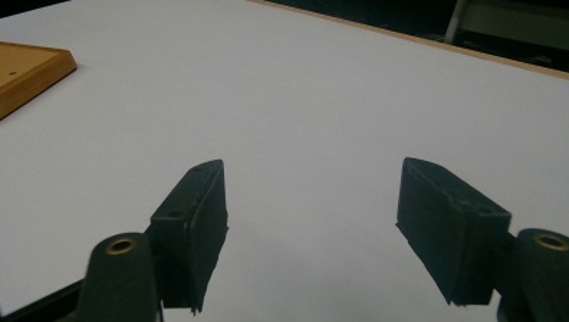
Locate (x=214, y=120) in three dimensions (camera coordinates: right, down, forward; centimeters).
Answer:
(-6.5, -3.9, 29.4)

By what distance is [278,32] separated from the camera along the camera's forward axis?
439 millimetres

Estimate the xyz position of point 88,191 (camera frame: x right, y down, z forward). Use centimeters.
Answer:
(-14.5, 2.3, 23.0)

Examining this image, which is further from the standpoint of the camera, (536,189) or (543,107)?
(543,107)

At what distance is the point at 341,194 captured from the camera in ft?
0.751

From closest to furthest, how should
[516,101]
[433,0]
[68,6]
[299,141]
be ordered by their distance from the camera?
[299,141], [516,101], [68,6], [433,0]

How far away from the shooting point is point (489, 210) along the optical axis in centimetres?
7.0

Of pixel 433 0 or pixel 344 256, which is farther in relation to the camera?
pixel 433 0

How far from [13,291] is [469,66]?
46.3 centimetres

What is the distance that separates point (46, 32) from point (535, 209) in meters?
0.601

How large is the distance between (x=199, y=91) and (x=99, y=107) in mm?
97

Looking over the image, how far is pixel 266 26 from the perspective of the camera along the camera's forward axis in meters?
0.456

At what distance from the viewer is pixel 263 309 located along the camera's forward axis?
170 millimetres

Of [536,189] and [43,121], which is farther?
[43,121]

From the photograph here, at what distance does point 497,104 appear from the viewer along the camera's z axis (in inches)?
12.46

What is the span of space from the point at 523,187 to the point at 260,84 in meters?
0.255

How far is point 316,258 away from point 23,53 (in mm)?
399

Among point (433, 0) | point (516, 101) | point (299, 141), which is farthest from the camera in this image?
point (433, 0)

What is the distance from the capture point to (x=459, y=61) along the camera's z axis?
38.1 centimetres

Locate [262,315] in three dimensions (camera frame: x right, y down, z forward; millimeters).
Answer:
(-12, 83, 168)

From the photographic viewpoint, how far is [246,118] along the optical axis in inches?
11.61

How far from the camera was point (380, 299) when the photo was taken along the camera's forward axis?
0.174 m

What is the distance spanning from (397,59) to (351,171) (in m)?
0.211
